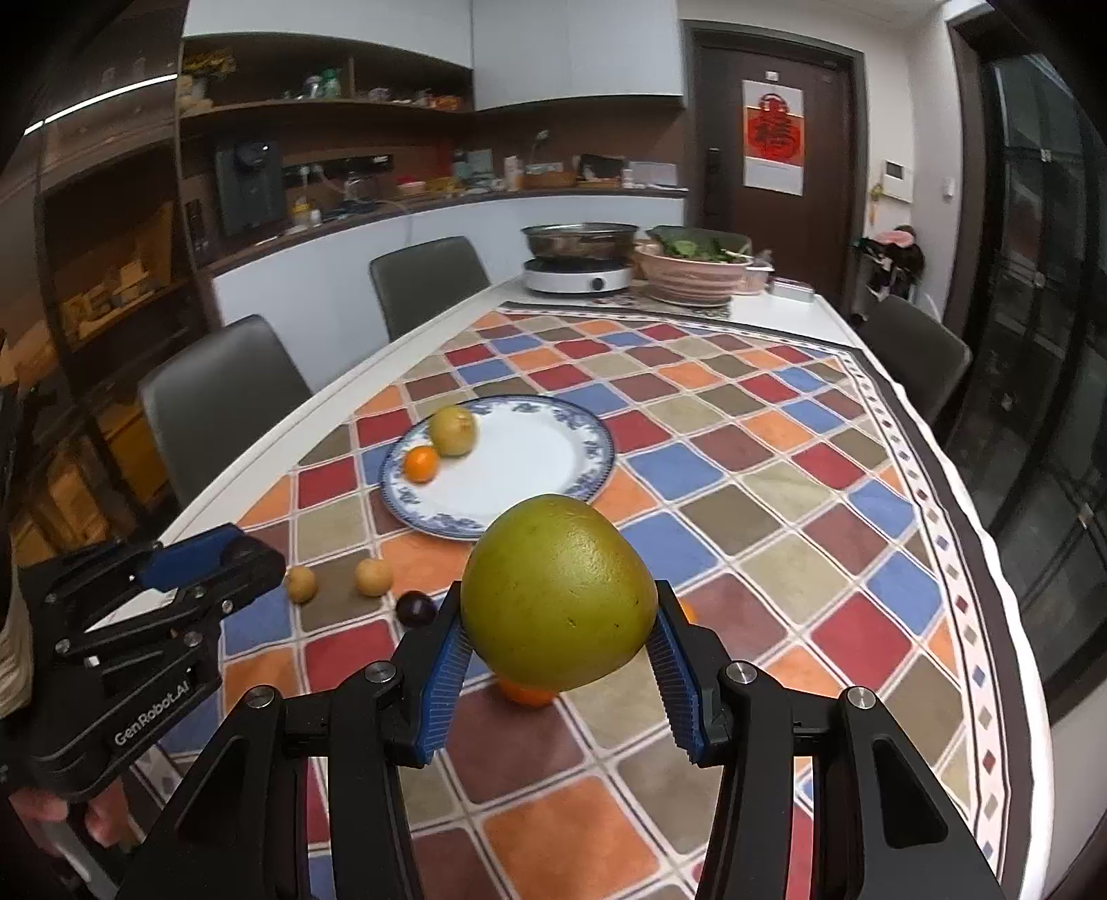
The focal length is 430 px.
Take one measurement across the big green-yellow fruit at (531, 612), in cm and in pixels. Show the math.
True span ≈ 4.4 cm
Edges: (476, 654), (628, 541)
Apparent span = √((628 - 476)² + (654 - 541)²) = 189 px
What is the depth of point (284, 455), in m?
0.43
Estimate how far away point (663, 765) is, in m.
0.18
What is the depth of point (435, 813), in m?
0.16
